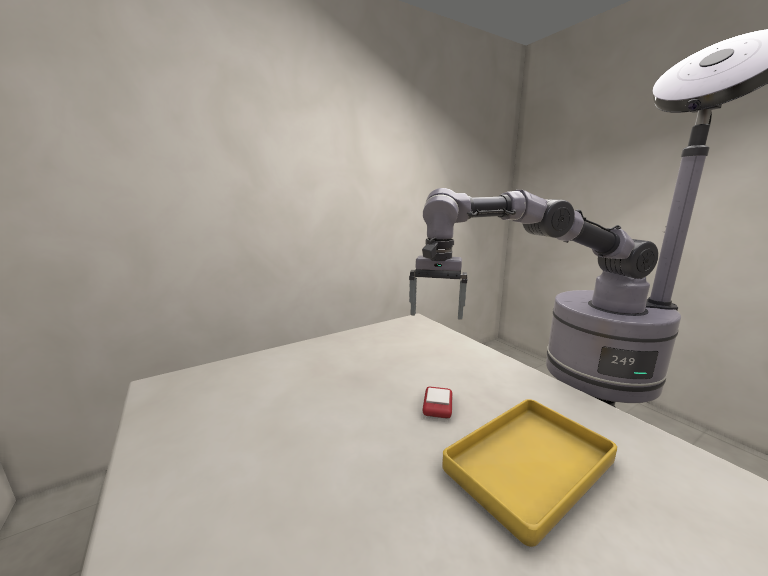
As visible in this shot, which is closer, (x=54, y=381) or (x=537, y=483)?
(x=537, y=483)

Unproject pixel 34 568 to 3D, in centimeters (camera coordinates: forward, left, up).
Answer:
(120.8, 129.7, -104.1)

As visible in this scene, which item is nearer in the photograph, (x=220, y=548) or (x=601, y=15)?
(x=220, y=548)

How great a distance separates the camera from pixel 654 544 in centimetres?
56.1

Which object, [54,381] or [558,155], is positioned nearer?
[54,381]

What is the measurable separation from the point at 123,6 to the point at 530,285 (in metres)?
2.90

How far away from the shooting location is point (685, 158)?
93.7 cm

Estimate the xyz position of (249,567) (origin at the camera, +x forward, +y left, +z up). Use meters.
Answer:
(0.531, 0.219, -0.456)

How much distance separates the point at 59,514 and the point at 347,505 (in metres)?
1.65

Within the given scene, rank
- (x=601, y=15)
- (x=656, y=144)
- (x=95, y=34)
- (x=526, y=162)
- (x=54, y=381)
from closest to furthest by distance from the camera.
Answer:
(x=95, y=34) < (x=54, y=381) < (x=656, y=144) < (x=601, y=15) < (x=526, y=162)

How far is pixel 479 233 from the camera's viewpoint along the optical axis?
2.66m

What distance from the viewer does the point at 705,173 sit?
5.700 feet

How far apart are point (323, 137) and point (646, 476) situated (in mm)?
1912

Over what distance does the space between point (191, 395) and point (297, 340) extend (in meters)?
1.04

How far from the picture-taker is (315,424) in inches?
33.92

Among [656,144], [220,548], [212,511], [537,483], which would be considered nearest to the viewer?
[220,548]

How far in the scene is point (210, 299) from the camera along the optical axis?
1.72 meters

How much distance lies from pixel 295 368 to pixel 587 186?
225.9 centimetres

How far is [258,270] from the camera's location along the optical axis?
1.81 m

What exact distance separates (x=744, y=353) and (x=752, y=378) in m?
0.13

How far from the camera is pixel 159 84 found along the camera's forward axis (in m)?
1.41

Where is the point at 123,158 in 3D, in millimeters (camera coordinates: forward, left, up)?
(1406, 1125, 559)

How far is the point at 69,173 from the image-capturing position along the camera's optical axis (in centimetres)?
132.9
